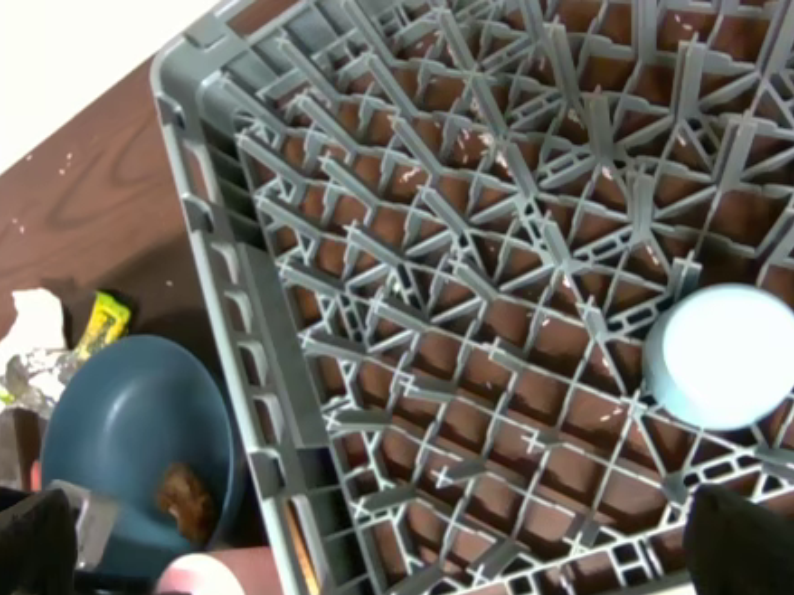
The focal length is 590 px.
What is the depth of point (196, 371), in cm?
47.3
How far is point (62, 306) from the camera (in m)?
0.59
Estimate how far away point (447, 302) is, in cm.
42.2
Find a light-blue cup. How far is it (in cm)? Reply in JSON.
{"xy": [727, 353], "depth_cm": 25.9}
